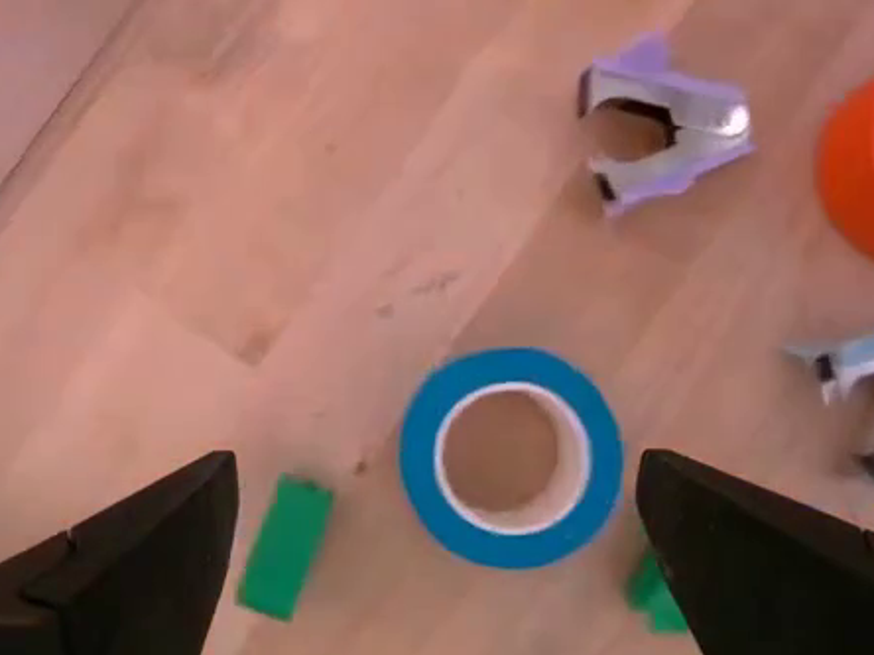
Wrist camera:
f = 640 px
Determine the physical width of the blue tape roll @ 522,370. Answer in a sentence.
The physical width of the blue tape roll @ 522,370 comes out to 6.1 centimeters.
How far does the camera sit from the blue tape roll @ 522,370? Answer in a sentence.
In camera coordinates, the blue tape roll @ 522,370 has a depth of 17.7 centimeters.
